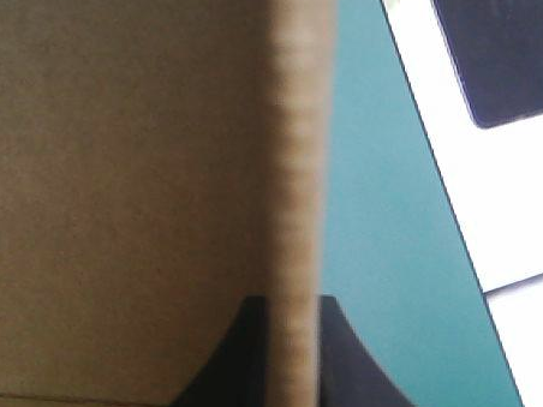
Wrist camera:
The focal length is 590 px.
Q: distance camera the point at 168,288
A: 6.7 in.
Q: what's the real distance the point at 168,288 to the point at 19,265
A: 1.8 in.
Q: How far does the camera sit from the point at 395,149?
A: 14.0 in.
